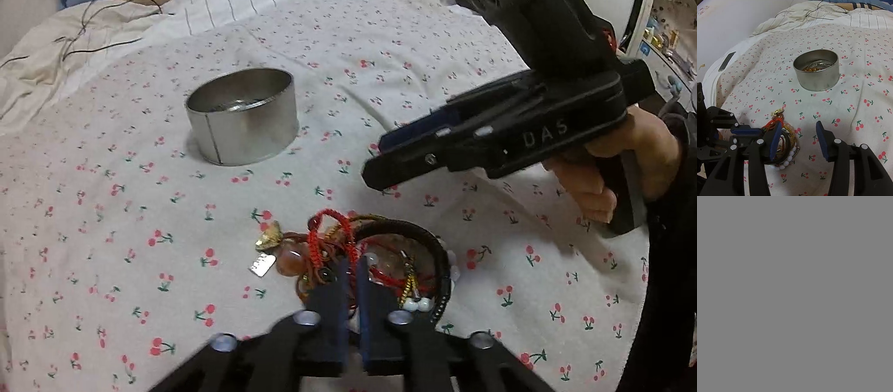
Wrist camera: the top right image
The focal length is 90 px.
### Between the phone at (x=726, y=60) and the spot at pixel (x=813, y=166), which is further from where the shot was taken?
The phone at (x=726, y=60)

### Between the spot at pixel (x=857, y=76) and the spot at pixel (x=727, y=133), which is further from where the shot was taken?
The spot at pixel (x=727, y=133)

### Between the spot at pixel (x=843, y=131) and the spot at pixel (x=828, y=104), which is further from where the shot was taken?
The spot at pixel (x=828, y=104)

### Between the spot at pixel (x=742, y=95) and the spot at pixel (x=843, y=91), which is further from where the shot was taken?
The spot at pixel (x=742, y=95)

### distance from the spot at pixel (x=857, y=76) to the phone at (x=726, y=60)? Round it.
65cm

